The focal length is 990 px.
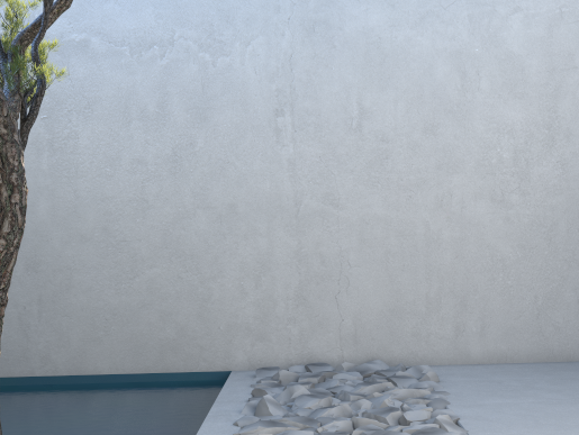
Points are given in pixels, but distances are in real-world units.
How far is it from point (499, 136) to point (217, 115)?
1627 millimetres

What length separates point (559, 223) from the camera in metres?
5.69

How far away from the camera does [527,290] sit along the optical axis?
5687 millimetres

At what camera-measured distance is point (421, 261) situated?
5.70m

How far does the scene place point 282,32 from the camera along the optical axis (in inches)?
226

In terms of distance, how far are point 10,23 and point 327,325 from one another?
8.96 ft

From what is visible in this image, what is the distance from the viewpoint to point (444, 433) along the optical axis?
3.66m

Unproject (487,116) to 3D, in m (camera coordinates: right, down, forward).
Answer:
(1.13, -0.58, 5.70)

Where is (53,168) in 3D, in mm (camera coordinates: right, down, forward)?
(-1368, -287, 5755)

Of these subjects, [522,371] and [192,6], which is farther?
[192,6]

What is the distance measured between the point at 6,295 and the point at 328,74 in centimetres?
328

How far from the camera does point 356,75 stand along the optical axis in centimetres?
572

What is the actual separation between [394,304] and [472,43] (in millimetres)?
1565

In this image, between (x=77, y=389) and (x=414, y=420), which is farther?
(x=77, y=389)

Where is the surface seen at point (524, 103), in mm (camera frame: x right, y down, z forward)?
(1347, -651, 5702)

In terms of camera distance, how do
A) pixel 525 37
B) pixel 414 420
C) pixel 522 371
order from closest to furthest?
pixel 414 420 → pixel 522 371 → pixel 525 37

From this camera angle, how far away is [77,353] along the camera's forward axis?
5.74 meters

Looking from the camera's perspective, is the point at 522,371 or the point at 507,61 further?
the point at 507,61

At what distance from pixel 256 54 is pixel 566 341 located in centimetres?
242

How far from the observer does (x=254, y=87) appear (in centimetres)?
574

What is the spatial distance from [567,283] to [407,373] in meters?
1.19

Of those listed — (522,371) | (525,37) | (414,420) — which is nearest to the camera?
(414,420)

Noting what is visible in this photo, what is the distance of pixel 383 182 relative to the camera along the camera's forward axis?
5.71 meters
